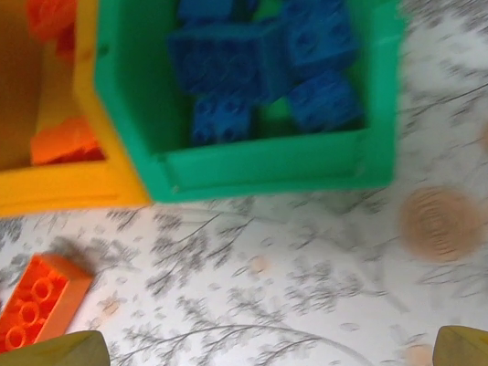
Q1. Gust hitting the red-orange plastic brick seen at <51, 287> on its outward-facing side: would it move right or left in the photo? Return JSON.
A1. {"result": "right"}

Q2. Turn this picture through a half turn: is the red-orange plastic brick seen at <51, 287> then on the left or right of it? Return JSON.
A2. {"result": "right"}

